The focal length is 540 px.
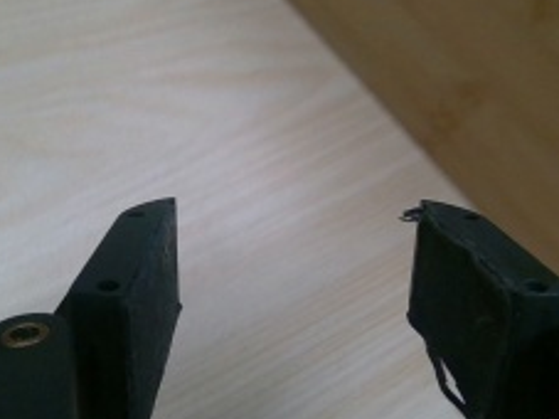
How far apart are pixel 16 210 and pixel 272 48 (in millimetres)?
115

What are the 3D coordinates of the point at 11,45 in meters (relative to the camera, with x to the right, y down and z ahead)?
(-0.094, -0.058, 0.183)

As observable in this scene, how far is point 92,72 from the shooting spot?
0.607 ft

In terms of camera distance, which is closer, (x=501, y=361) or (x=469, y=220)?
(x=501, y=361)

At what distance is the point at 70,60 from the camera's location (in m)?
0.186

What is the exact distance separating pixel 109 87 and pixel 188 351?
97 mm

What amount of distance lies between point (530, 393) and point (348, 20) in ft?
0.526

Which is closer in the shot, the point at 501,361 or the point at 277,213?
the point at 501,361

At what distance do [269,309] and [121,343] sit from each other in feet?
0.273

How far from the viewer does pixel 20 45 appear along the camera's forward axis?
185 millimetres

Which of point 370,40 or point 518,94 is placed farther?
point 370,40

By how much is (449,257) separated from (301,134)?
109 mm

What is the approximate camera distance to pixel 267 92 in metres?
0.199

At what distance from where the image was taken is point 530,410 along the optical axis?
7.8 centimetres

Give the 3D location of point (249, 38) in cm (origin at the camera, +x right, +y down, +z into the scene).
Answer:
(-1.2, -6.8, 21.2)

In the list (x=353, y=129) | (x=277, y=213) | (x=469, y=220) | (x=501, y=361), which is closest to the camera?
(x=501, y=361)

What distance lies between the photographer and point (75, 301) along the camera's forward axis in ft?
0.234

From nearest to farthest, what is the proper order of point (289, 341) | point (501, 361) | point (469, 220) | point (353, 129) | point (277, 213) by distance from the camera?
point (501, 361)
point (469, 220)
point (289, 341)
point (277, 213)
point (353, 129)

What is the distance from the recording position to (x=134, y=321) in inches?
2.92

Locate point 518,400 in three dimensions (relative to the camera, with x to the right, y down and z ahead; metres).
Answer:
(0.034, 0.027, 0.077)

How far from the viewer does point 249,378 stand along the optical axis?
0.141 m

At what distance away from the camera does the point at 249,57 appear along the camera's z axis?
0.678 ft

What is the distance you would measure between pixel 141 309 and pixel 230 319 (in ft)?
0.236
